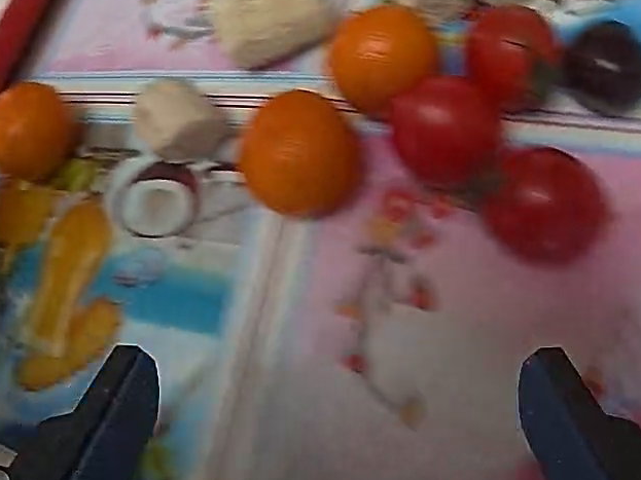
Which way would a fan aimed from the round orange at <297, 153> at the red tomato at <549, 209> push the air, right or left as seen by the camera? right
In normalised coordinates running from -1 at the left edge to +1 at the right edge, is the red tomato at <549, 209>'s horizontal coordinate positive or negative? positive
